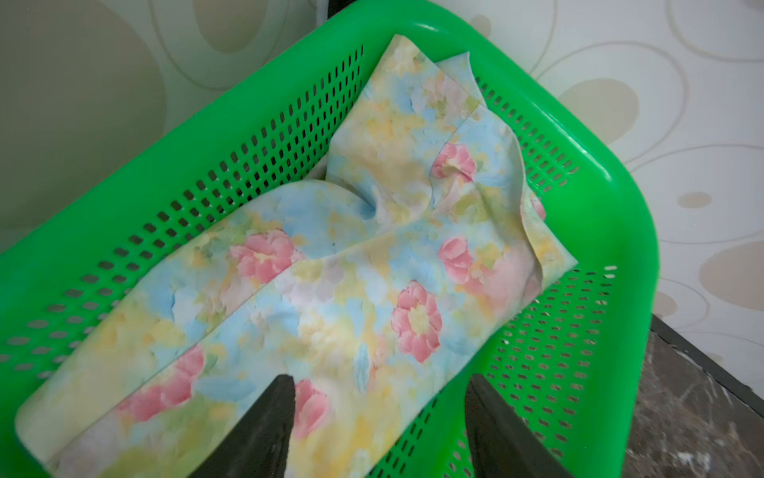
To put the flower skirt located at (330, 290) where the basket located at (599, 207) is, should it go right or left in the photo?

right

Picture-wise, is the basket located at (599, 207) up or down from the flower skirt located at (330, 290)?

up

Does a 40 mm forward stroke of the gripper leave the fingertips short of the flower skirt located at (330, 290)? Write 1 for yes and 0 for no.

1

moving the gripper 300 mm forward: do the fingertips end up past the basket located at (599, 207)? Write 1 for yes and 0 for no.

1

